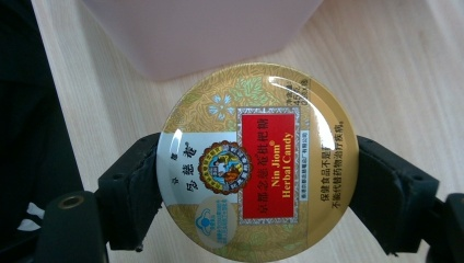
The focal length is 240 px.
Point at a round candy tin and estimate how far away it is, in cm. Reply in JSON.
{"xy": [256, 157], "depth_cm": 7.9}
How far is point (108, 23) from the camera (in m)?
0.125
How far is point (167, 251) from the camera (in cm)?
19.9
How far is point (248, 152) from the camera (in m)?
0.079
